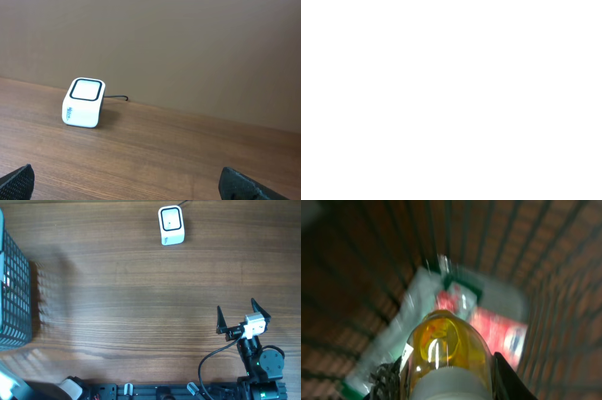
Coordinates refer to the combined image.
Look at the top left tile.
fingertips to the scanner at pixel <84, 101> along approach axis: 35.1 centimeters
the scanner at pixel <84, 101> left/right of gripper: left
